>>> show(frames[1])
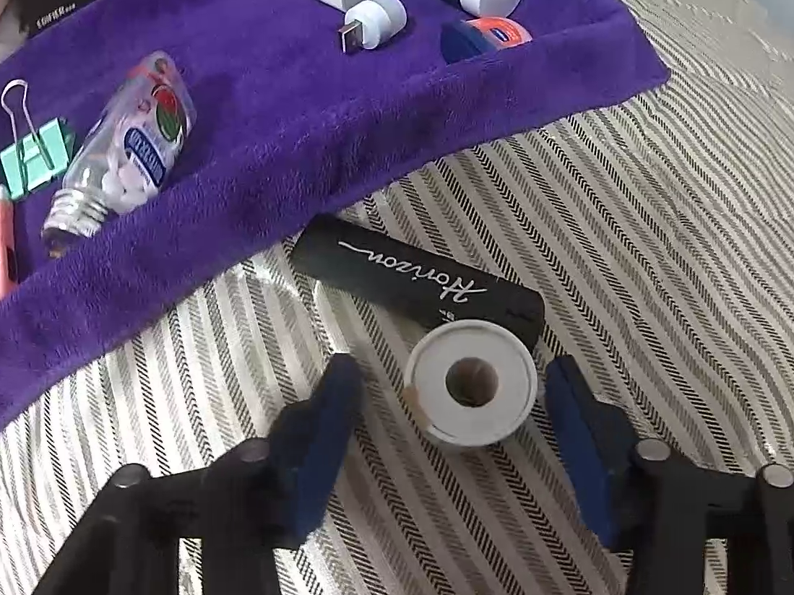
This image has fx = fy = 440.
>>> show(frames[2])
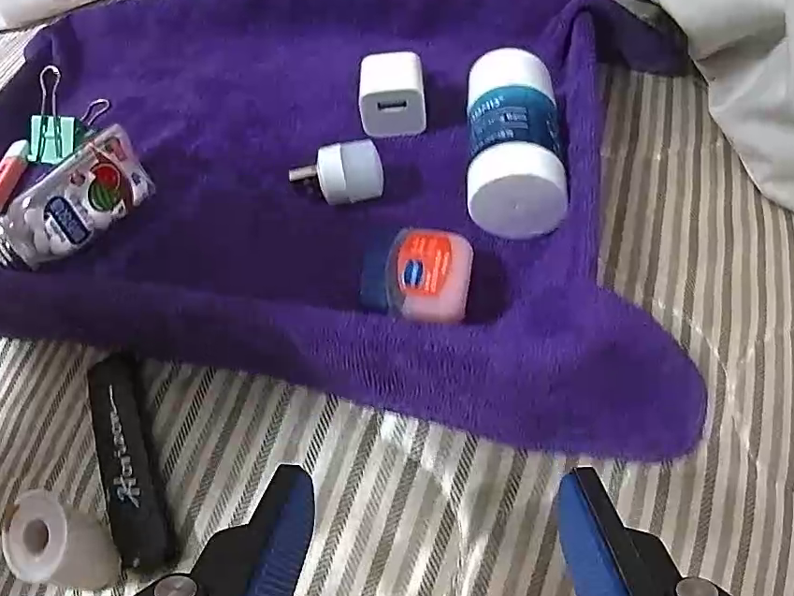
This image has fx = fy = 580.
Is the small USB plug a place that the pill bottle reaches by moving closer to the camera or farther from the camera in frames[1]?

farther

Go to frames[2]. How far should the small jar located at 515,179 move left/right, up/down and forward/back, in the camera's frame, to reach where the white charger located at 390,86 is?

4.5 centimetres left, then 5.0 centimetres up, then 3.7 centimetres forward

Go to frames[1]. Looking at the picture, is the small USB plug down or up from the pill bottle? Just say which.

up

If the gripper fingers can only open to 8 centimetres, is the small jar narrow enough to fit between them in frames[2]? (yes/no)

yes

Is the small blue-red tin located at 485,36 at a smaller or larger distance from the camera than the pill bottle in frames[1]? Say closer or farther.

farther

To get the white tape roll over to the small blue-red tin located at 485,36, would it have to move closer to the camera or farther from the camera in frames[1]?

farther

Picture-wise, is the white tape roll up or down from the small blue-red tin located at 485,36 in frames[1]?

down

